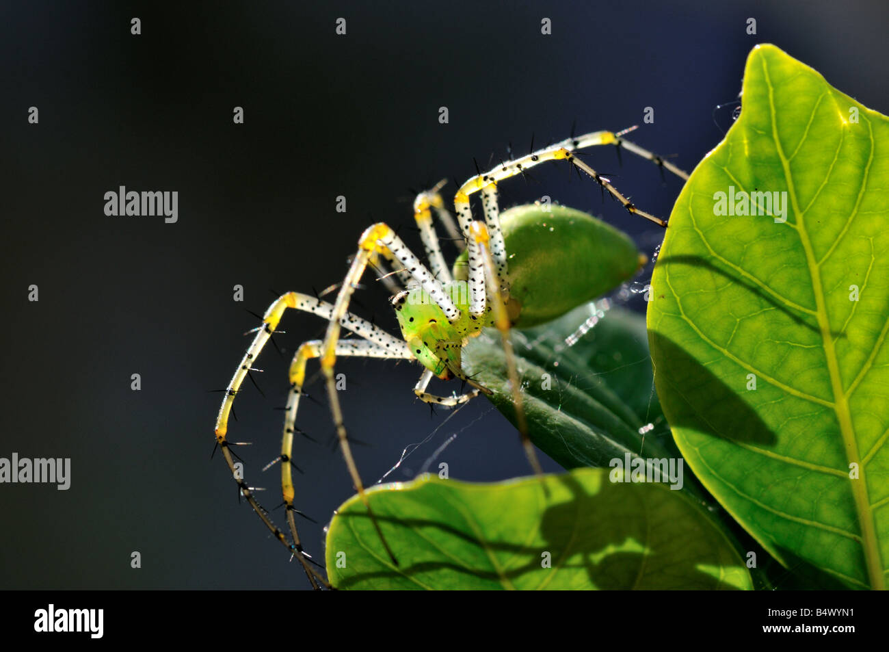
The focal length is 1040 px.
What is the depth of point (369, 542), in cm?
3.7
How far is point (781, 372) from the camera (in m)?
0.038
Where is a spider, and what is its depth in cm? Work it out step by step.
Pixel: (443, 305)
Opposite edges: (233, 476), (642, 148)
Size in the image = √((642 − 233)² + (476 − 148)²) = 524 px
Real size ≈ 3.1 cm
Depth = focal length × real size / size in the image = 1040 × 3.1 / 524 = 6.2 cm
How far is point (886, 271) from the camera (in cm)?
3.7
